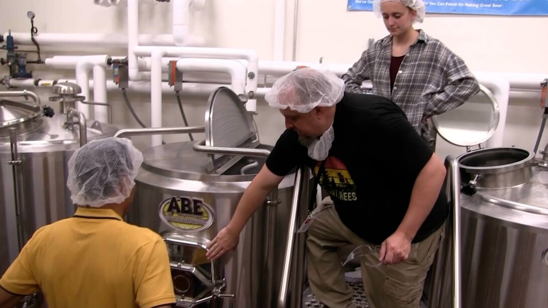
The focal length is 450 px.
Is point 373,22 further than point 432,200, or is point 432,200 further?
point 373,22

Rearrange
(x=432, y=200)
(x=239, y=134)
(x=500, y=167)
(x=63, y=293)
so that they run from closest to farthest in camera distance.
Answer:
(x=63, y=293), (x=432, y=200), (x=500, y=167), (x=239, y=134)

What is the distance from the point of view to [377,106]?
48.9 inches

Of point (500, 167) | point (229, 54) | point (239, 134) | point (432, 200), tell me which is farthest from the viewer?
point (229, 54)

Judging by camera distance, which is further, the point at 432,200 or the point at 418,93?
the point at 418,93

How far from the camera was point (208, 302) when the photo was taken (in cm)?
156

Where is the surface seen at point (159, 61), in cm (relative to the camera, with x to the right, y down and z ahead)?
(-63, -51, 245)

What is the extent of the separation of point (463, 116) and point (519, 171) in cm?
50

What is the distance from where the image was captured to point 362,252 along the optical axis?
1.41 metres

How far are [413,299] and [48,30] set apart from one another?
273 cm

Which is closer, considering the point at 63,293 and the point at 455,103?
the point at 63,293

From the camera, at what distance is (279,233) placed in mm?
1647

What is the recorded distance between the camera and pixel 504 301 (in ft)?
4.66

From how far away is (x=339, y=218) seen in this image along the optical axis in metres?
1.48

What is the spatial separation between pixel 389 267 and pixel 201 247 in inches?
23.6

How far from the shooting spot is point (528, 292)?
53.9 inches

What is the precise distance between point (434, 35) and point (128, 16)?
1.68 m

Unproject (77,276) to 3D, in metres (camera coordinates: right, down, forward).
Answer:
(-0.45, 0.28, 1.02)

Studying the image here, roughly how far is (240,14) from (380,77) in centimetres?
116

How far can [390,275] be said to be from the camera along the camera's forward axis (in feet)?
4.42

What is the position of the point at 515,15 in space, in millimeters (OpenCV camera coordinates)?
(1178, -674, 2197)

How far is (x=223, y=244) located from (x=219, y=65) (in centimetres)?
116

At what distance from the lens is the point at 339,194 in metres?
1.37
